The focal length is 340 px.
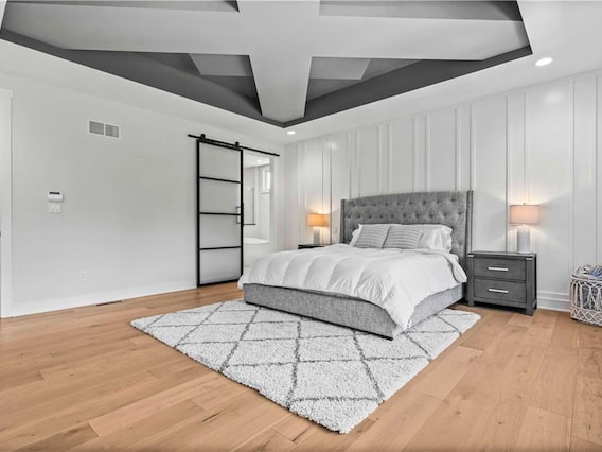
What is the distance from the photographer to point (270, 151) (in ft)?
20.8

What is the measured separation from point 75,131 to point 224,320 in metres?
2.90

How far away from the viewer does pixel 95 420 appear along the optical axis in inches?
64.1

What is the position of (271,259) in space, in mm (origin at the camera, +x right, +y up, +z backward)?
(-307, -355, -3589)

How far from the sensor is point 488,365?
214cm

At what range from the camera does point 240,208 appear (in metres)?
5.76

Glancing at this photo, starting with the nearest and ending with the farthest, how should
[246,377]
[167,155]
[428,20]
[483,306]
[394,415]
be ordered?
[394,415], [246,377], [428,20], [483,306], [167,155]

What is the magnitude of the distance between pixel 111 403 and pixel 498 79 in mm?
4374

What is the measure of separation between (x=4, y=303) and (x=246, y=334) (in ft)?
8.78

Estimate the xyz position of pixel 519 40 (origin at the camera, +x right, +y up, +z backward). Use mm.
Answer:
(2015, 1702, -3007)

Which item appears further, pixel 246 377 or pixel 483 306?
pixel 483 306

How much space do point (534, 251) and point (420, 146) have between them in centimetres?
192

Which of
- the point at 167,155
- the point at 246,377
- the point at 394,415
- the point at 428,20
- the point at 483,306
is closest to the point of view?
the point at 394,415

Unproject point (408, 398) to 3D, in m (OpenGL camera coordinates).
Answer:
(0.57, -0.91, -1.75)

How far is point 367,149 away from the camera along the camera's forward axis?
5170mm

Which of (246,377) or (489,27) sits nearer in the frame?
(246,377)

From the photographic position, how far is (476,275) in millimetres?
3678

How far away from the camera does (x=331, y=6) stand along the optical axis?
9.19 ft

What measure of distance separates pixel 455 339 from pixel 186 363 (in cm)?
203

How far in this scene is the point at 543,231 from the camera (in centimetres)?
361

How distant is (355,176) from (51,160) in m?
3.94

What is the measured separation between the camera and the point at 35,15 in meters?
2.93

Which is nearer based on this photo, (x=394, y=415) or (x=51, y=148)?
(x=394, y=415)
